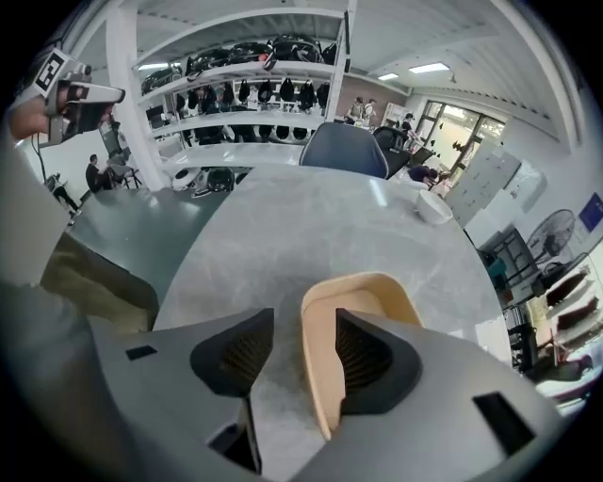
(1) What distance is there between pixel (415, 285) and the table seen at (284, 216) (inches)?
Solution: 9.6 in
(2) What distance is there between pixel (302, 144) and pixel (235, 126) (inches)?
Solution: 46.9 in
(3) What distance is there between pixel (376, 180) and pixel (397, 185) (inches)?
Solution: 3.0 in
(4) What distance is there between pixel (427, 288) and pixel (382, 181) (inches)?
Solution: 13.3 in
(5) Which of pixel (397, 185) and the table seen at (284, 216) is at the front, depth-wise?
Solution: the table seen at (284, 216)
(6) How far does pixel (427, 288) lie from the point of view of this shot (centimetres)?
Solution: 18.0 cm
